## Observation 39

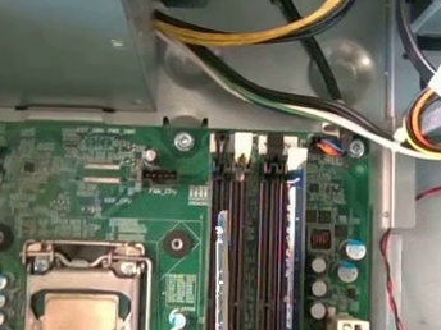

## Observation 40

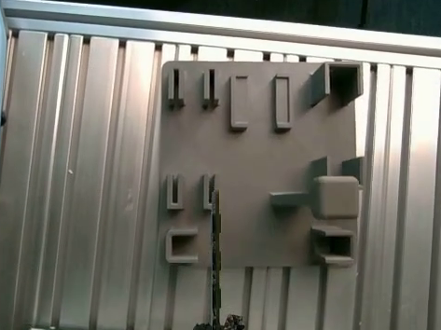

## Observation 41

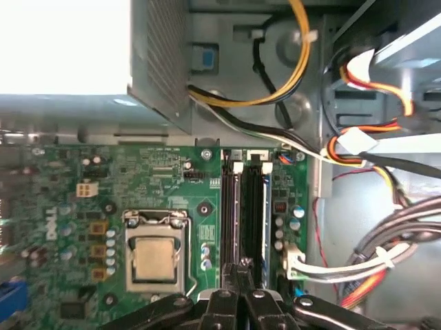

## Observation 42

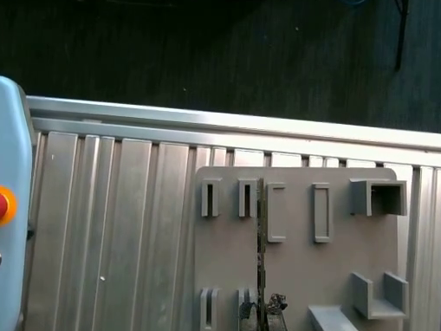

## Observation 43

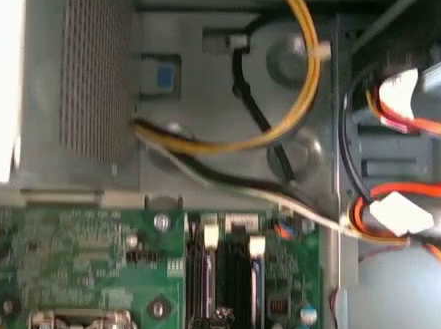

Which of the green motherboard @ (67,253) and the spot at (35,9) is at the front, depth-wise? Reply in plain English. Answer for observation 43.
That would be the spot at (35,9).

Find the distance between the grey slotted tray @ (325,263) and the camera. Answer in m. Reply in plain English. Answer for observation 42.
0.339 m.

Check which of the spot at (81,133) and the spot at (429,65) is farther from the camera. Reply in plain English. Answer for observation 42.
The spot at (429,65), by depth.

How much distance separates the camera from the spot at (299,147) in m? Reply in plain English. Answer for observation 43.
Close to 0.218 m.

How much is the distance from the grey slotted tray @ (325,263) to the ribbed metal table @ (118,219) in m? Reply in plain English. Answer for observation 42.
Estimated: 0.216 m.

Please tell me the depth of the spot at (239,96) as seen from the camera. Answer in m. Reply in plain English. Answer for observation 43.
Around 0.217 m.

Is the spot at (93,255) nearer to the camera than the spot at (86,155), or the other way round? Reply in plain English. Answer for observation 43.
The spot at (86,155), by the look of it.

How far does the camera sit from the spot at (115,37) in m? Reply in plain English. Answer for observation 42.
Approximately 1.193 m.

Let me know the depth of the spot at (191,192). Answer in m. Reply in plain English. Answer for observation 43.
The depth is 0.210 m.

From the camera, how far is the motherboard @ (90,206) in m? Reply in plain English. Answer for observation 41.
Estimated at 0.216 m.

